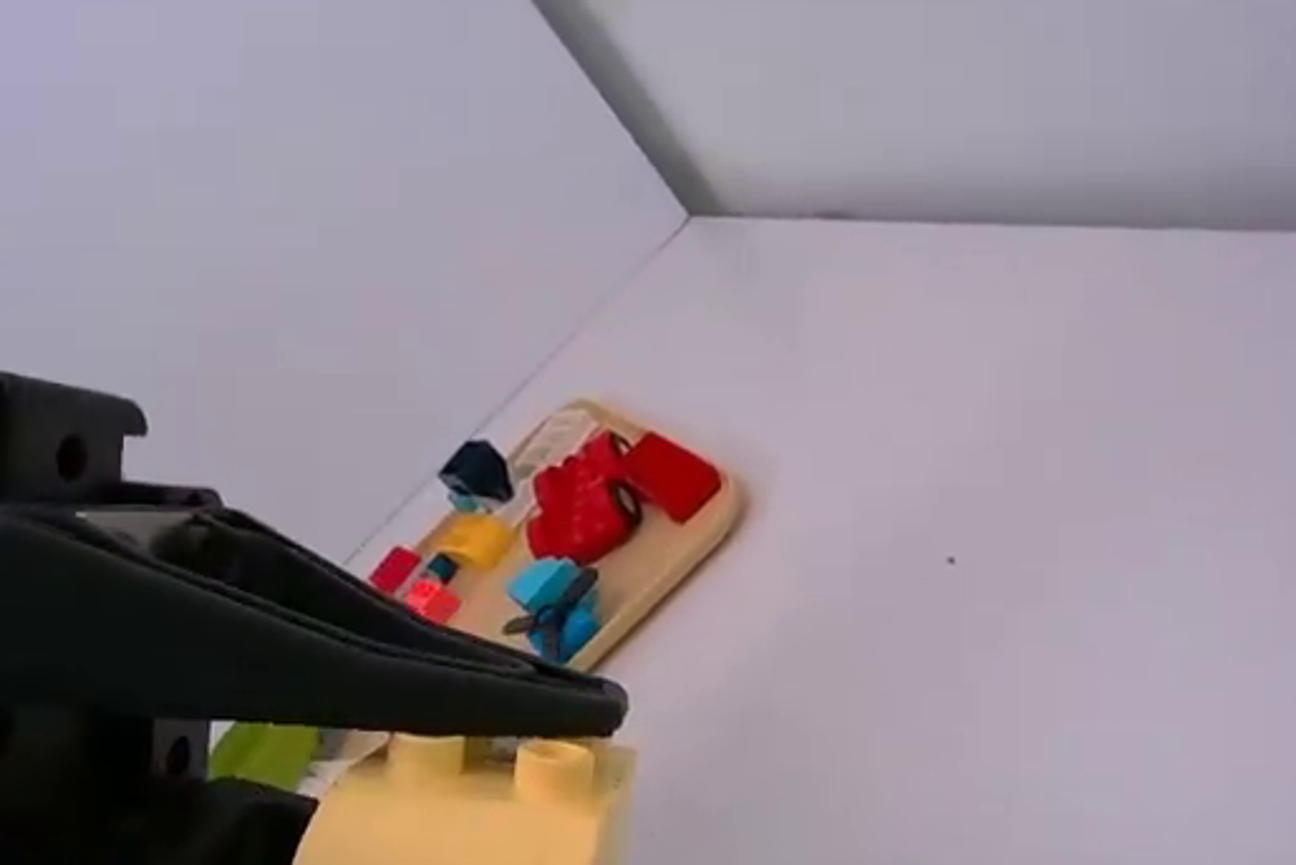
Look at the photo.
Prompt: What width must the gripper clear to close on the car @ (591, 508)? Use centimetres. Format: JSON
Response: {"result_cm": 6.5}

Prompt: How far into the scene is the car @ (591, 508), counting from the camera? Use centimetres. Format: JSON
Response: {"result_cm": 53.8}

